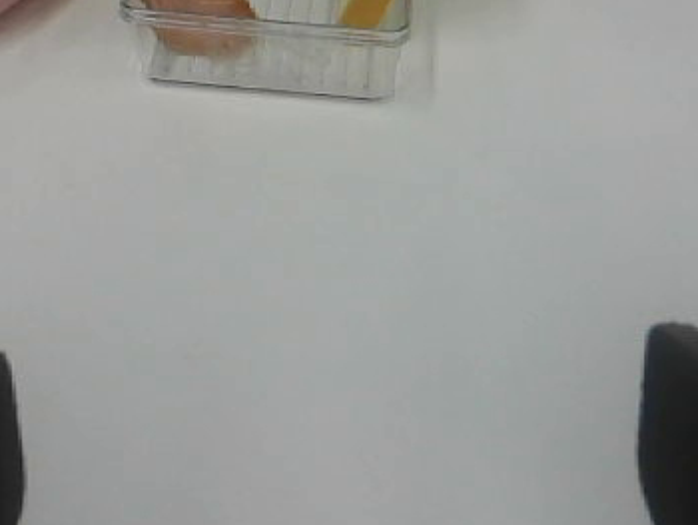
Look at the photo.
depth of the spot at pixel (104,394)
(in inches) Somewhere near 14.8 inches.
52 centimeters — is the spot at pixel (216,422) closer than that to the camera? Yep.
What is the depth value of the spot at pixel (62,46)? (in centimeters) About 47.7 centimeters from the camera.
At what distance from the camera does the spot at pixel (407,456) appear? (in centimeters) I'd say 37.0 centimeters.
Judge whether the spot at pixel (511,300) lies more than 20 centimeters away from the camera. Yep.
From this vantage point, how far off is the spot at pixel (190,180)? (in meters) Its depth is about 0.435 meters.
